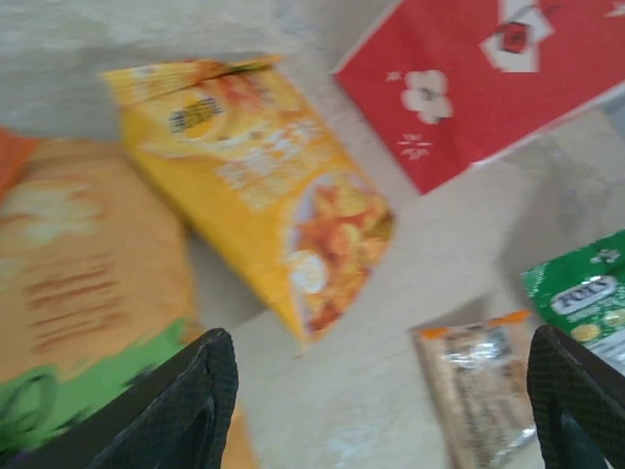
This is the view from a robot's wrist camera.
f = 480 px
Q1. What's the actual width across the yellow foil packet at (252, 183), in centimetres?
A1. roughly 14.6cm

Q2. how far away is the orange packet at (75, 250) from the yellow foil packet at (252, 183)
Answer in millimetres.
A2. roughly 76mm

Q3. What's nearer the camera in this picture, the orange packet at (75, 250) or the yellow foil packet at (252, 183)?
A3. the orange packet

